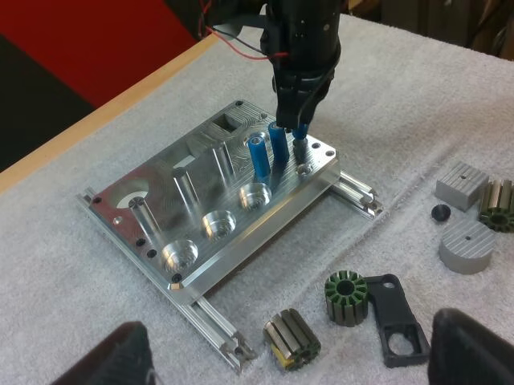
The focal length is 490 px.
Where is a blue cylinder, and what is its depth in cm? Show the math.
Pixel: (255, 143)
Endpoints: (255, 136), (263, 177)
Span in the image = sqrt((263 - 255)^2 + (177 - 136)^2) = 42 px
Actual span: about 4.7 cm
Distance from the camera = focal length * actual span / span in the image = 490 * 4.7 / 42 = 54.8 cm
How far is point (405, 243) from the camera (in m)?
0.514
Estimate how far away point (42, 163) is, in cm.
71.3
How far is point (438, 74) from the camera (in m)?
0.696
